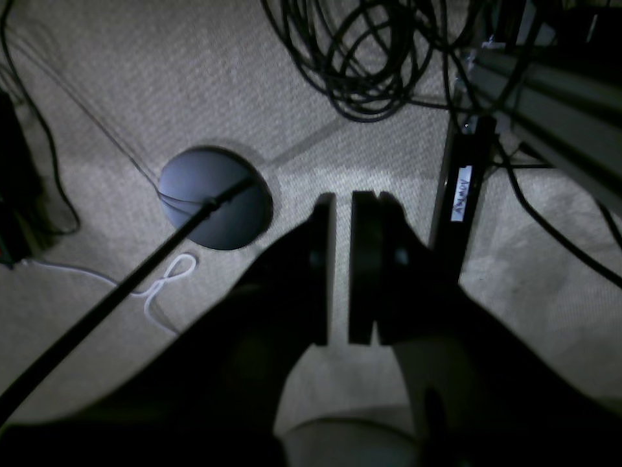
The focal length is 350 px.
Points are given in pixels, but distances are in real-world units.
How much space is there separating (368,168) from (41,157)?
323 mm

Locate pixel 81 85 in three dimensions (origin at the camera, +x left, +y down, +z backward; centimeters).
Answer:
(19.4, -12.7, -32.9)

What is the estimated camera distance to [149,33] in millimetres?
290

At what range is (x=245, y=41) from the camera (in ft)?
0.901

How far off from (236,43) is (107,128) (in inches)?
5.99

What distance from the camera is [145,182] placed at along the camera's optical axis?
366 millimetres

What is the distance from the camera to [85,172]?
377 millimetres

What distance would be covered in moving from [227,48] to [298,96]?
6.3 centimetres

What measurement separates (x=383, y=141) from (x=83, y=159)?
289 millimetres

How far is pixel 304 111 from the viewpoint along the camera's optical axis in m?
0.291

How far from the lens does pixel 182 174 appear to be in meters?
0.342

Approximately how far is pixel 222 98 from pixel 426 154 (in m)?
0.174

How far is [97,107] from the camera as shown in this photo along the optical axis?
1.105 feet

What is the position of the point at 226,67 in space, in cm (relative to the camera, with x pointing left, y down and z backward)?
(6.5, -13.1, -28.9)

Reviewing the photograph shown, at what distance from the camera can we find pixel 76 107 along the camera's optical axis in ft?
1.123

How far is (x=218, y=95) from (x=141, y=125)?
8.2 cm

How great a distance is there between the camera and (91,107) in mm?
339

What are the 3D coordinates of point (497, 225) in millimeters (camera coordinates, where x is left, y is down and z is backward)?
(-173, -8, -307)
